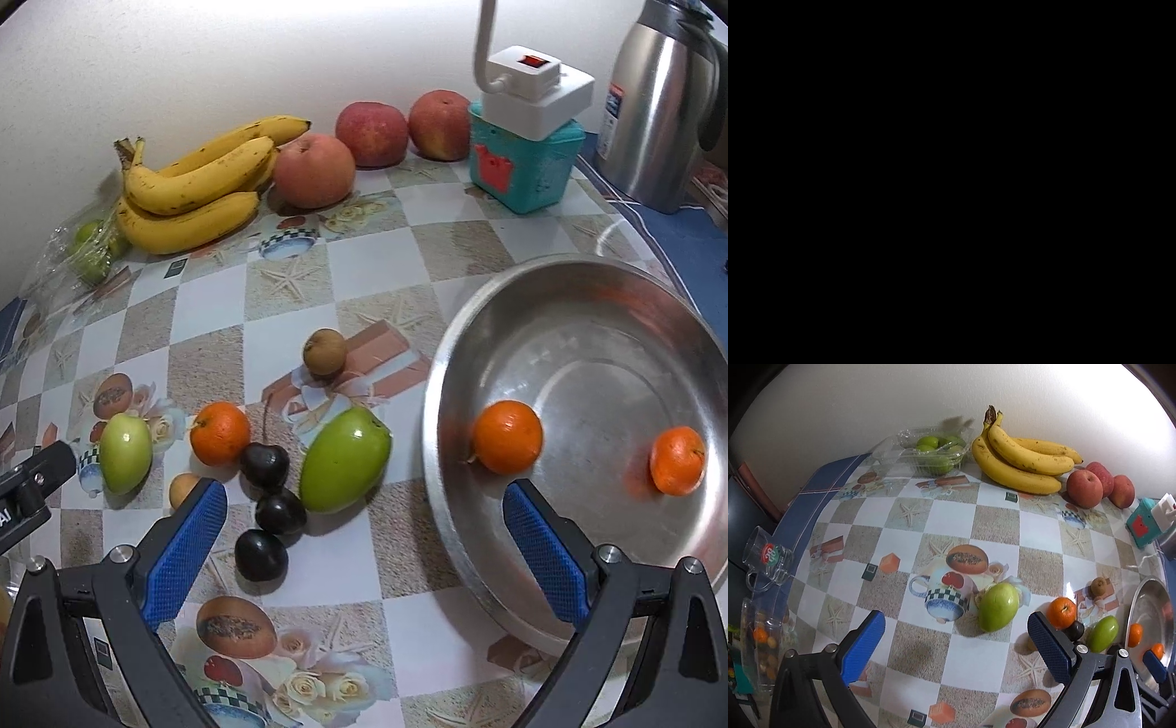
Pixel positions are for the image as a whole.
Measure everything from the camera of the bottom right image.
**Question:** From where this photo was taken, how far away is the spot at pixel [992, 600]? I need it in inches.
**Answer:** ~6.4 inches

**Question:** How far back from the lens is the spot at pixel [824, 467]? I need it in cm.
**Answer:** ~40.5 centimeters

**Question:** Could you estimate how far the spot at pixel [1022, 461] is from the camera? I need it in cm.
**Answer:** ~22.6 centimeters

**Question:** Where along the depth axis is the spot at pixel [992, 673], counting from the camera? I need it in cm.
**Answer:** ~15.9 centimeters

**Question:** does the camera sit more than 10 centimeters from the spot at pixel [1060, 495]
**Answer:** yes

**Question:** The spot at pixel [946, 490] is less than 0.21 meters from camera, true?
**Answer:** no

